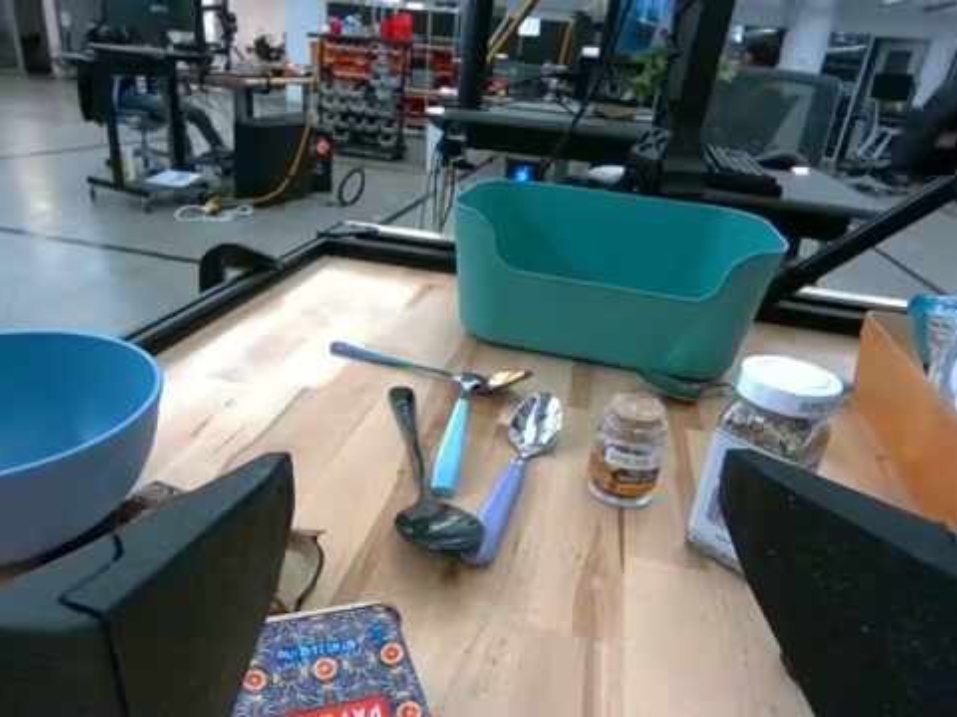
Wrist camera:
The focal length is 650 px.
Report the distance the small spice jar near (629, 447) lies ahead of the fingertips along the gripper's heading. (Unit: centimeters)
22.4 cm.
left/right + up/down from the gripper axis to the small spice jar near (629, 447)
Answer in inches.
You'd move 3.4 in to the right and 4.3 in down.
